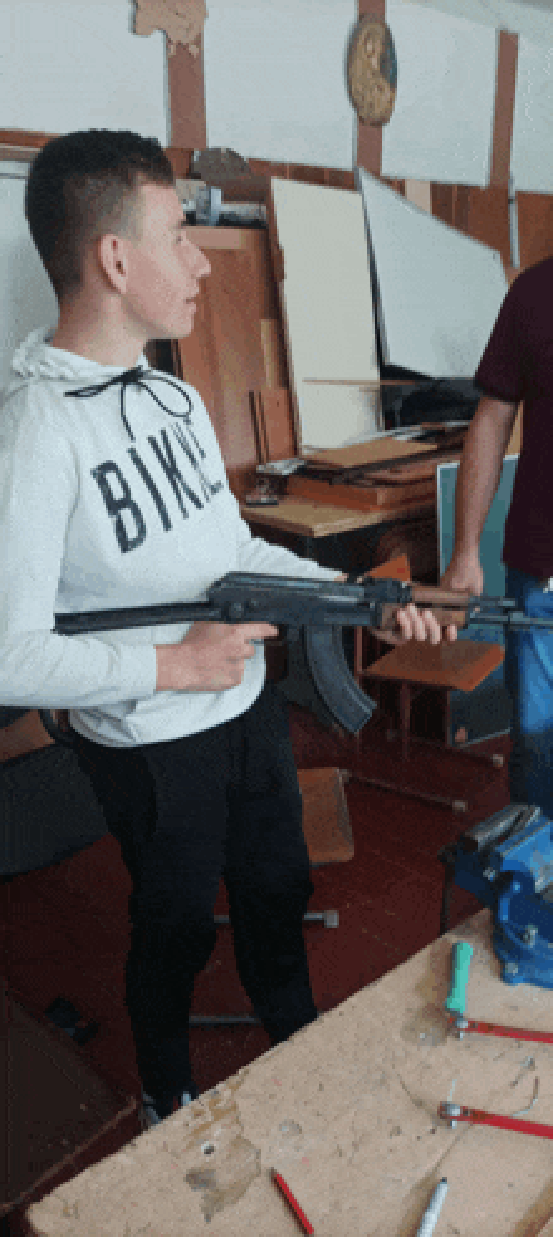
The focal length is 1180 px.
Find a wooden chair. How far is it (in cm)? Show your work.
Location: (426, 675)
Opposite edges: (400, 556), (453, 808)
Size in the image = sqrt((453 - 400)^2 + (808 - 556)^2) = 258 px
Actual size ≈ 79.9 cm
Depth = focal length * actual size / size in the image = 1180 * 79.9 / 258 = 365.4 cm
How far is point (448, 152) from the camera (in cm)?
525.4
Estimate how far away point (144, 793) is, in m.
2.209
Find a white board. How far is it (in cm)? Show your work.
Location: (328, 313)
Opposite edges: (315, 187), (340, 443)
Size in the image = sqrt((340 - 315)^2 + (443 - 187)^2) = 257 px
Actual size ≈ 92.8 cm
Depth = focal length * actual size / size in the image = 1180 * 92.8 / 257 = 426.1 cm
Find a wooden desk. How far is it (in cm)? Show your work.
Location: (328, 516)
Opposite edges: (245, 519), (433, 509)
Size in the image = sqrt((433 - 245)^2 + (519 - 509)^2) = 188 px
Actual size ≈ 58.7 cm
Depth = focal length * actual size / size in the image = 1180 * 58.7 / 188 = 368.4 cm
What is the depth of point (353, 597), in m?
2.214
